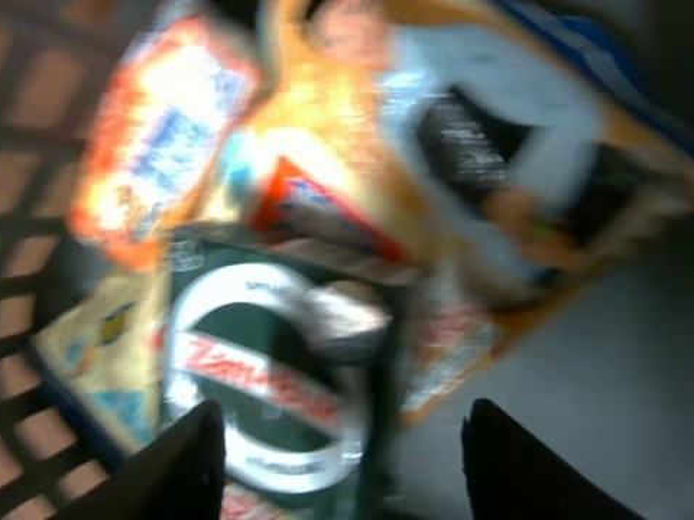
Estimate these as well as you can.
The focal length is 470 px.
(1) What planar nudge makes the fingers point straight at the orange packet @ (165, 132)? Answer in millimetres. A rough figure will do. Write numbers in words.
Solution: Left: forty-nine millimetres and up: forty-six millimetres.
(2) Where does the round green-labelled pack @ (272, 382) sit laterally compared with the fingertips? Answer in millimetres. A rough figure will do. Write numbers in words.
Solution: Left: fifteen millimetres.
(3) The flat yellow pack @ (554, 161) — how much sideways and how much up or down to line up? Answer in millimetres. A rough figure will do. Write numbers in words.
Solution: Right: forty-four millimetres and up: forty-nine millimetres.
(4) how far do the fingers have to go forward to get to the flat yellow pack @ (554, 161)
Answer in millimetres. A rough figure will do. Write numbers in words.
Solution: Twenty-three millimetres.
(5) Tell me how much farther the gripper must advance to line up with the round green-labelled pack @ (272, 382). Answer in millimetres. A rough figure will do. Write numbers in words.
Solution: Seventeen millimetres.
